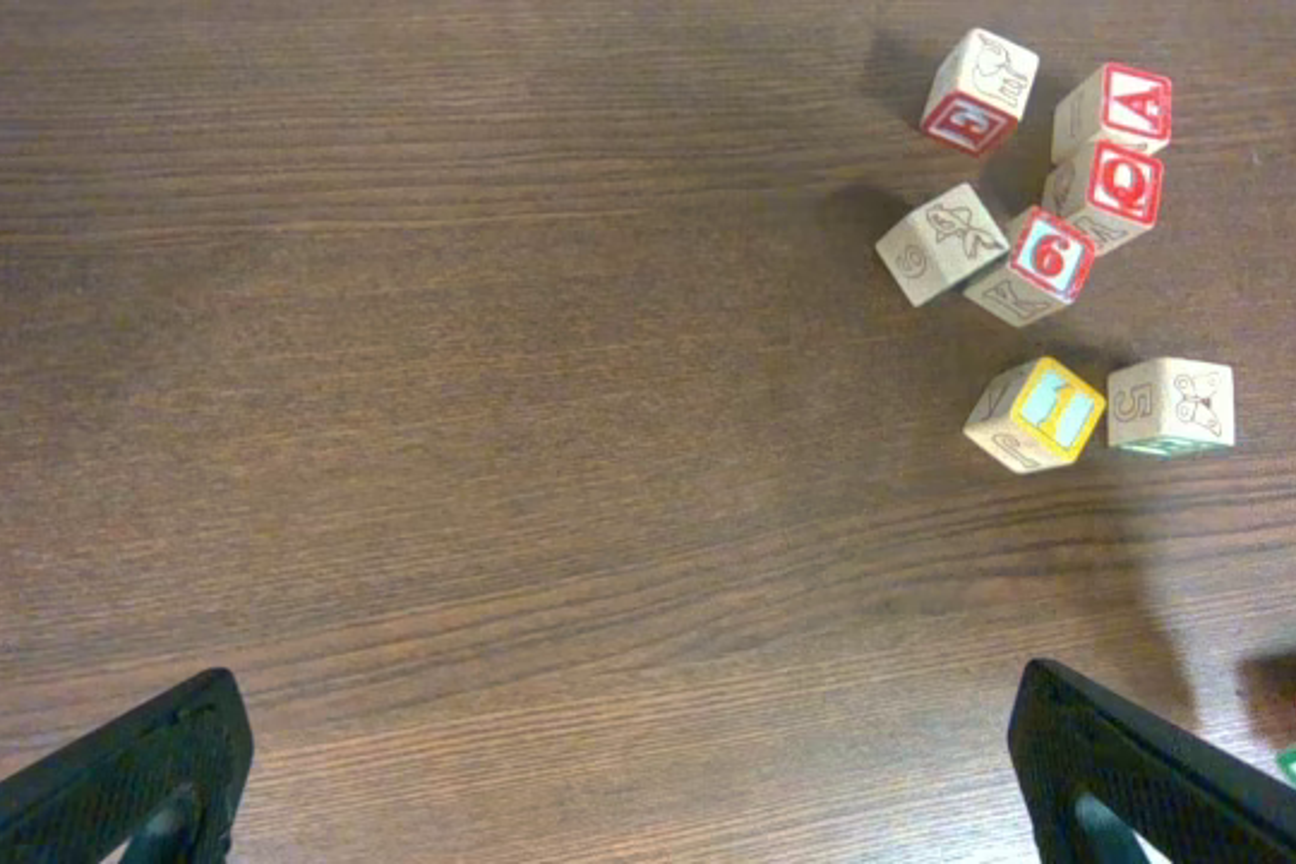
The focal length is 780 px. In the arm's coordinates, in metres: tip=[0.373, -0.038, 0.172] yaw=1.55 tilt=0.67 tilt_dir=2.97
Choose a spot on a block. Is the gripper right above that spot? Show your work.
Block: pixel (982, 82)
Spot straight below the gripper: (569, 637)
Gap right in the image ≈ 0.155 m
Gap up in the image ≈ 0.212 m
Image right, in the arm's axes = (cos(yaw), sin(yaw)) = (cos(1.55), sin(1.55)) = (0.021, 1.000)
Image up, in the arm's axes = (-sin(yaw), cos(yaw)) = (-1.000, 0.021)
Move = gap right × image right + gap up × image up = 0.155 × (0.021, 1.000) + 0.212 × (-1.000, 0.021) = (-0.209, 0.159) m
Goal = tip + move = (0.373, -0.038) + (-0.209, 0.159) = (0.164, 0.121) m
Length of the move = √((-0.209)² + 0.159²) = 0.263 m
Lined up (within 0.02 m)? 0.263 ≥ 0.02, so no
